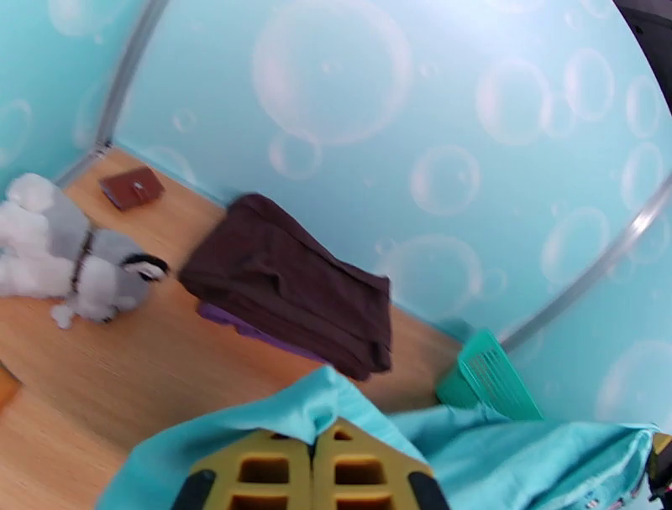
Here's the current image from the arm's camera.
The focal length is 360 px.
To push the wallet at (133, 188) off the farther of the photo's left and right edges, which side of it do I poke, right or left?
left
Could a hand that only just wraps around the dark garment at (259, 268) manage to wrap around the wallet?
yes
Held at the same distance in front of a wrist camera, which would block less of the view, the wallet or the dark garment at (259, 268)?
the wallet
